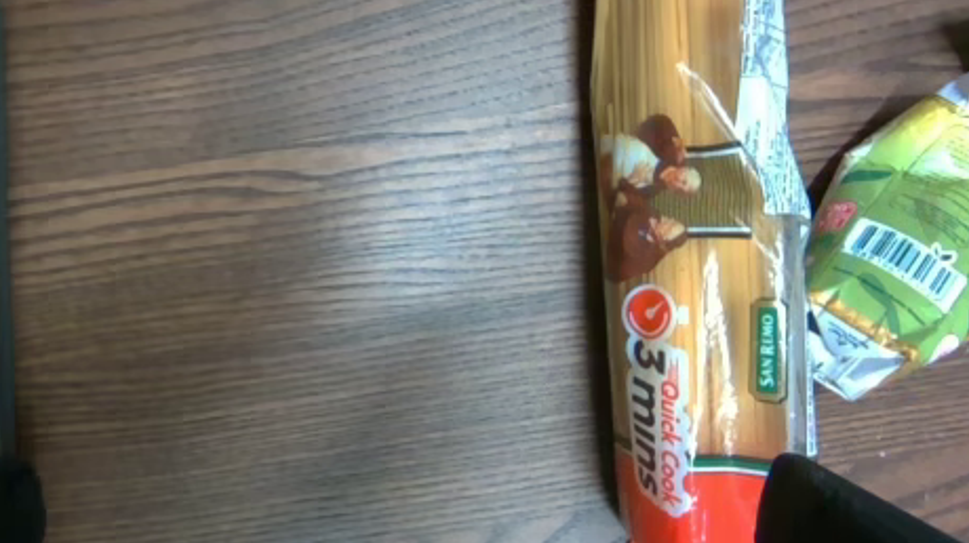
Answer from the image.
Relative to my gripper, is the green snack packet seen at column 936, row 236 on the left or the right?

right

Robot, is the pasta packet seen at column 706, row 213 under 13 centimeters from your finger tips?

nope

How far ahead along the tool axis is the green snack packet seen at column 936, row 236 from the TCP?

14.4 centimeters

